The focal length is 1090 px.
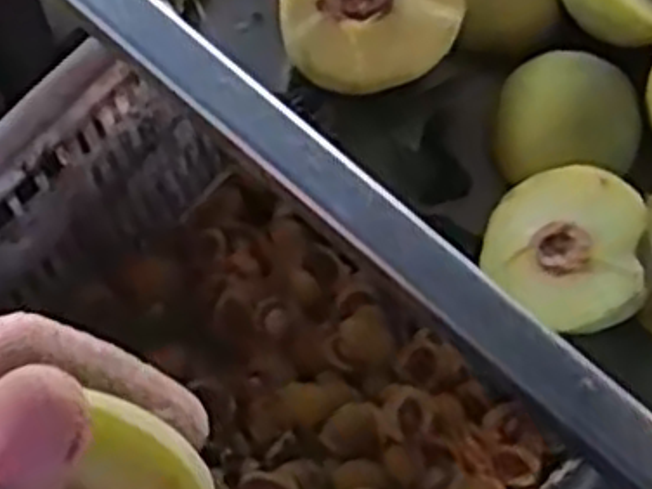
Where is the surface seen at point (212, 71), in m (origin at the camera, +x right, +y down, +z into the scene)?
(-0.040, -0.061, 0.389)

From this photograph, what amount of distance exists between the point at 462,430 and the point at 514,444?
0.141ft

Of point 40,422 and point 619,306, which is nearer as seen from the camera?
point 40,422

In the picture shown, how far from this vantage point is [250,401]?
68.4cm

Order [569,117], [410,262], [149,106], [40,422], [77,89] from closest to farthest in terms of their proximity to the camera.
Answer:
[40,422] < [410,262] < [569,117] < [77,89] < [149,106]

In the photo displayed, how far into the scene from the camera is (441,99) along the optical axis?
1.436 ft

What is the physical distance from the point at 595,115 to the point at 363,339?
12.99 inches

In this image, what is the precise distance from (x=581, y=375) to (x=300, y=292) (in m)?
0.416

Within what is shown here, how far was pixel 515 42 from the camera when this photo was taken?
440 mm

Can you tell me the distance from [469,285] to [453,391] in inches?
13.73

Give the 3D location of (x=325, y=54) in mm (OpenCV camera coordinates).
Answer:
(0, -72, 412)

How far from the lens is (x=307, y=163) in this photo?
371mm

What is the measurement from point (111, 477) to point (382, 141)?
24.4 centimetres

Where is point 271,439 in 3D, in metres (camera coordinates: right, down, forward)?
(-0.033, 0.117, 0.651)

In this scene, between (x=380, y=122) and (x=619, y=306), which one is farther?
(x=380, y=122)

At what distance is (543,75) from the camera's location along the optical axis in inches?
16.67

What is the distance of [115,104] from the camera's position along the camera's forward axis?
2.031ft

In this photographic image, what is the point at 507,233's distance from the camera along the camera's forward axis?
0.401 m

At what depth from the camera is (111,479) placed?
0.713ft

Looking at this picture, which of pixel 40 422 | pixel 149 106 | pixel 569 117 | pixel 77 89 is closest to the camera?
pixel 40 422

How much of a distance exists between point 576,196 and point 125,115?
1.073ft

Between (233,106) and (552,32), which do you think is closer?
(233,106)

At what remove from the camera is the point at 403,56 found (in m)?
0.411
